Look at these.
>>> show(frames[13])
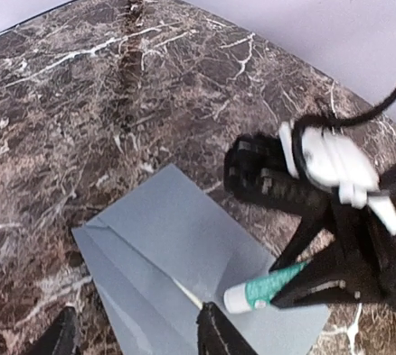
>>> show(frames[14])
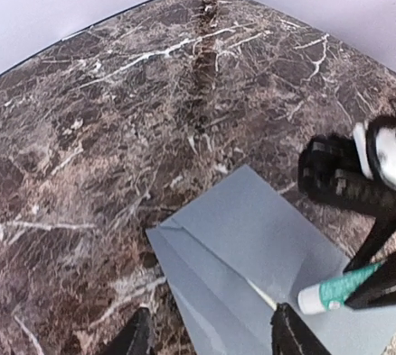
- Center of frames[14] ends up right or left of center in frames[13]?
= left
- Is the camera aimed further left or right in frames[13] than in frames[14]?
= right
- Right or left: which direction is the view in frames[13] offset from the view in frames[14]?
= right
